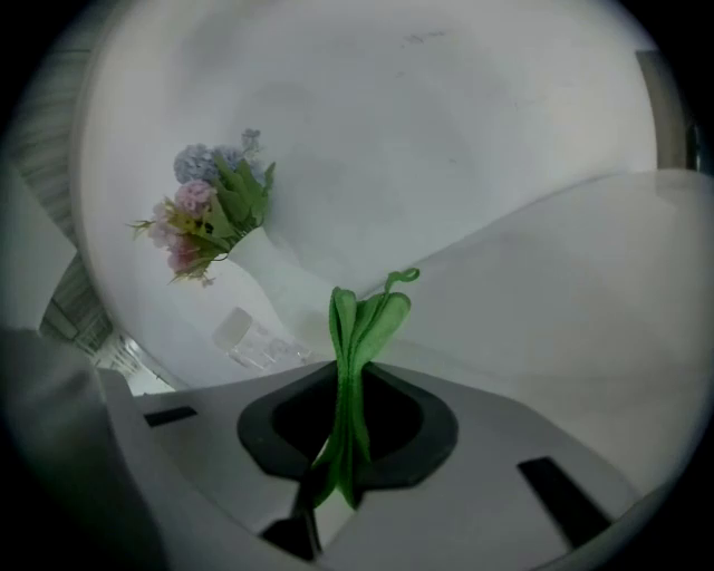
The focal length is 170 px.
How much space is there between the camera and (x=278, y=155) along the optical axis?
0.684 feet

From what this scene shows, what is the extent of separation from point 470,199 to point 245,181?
304 mm

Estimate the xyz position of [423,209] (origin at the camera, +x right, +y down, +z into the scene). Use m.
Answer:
(0.106, -0.113, 0.238)

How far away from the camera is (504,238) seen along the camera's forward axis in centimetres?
19.5

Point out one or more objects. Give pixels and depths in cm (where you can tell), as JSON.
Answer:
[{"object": "clear glass", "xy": [253, 340]}, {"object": "folded green cloth", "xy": [354, 345], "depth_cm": 10.2}]

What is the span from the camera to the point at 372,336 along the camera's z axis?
0.348 feet

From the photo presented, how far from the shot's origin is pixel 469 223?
0.779 feet

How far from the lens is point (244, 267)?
19.1 centimetres

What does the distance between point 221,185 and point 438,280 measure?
287mm

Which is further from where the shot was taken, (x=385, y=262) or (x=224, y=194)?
(x=385, y=262)

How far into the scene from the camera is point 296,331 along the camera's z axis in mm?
229

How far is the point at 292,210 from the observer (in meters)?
0.256

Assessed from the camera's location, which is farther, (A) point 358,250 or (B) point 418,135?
(A) point 358,250

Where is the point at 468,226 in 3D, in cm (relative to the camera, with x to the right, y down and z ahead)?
(18.8, -9.1, 24.1)

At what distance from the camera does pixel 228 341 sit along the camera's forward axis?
20.7cm

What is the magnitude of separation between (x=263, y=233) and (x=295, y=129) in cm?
16.2

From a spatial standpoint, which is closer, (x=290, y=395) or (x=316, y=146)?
(x=290, y=395)

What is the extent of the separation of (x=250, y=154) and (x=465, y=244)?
33.5 cm
